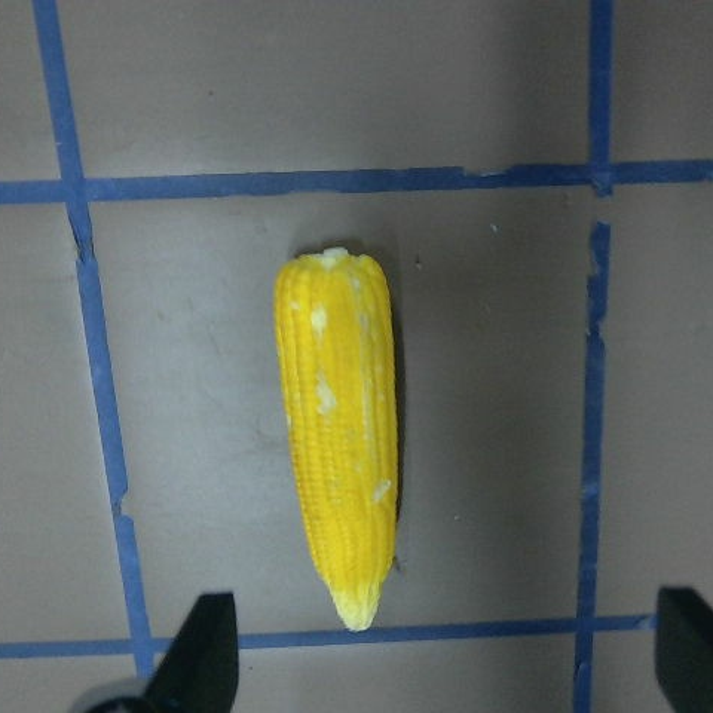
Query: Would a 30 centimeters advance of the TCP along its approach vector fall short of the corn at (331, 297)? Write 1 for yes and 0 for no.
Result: 0
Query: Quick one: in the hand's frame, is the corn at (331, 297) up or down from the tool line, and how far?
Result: up: 6.9 centimeters
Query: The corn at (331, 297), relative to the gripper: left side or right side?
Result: left
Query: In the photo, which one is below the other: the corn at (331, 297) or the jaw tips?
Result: the jaw tips
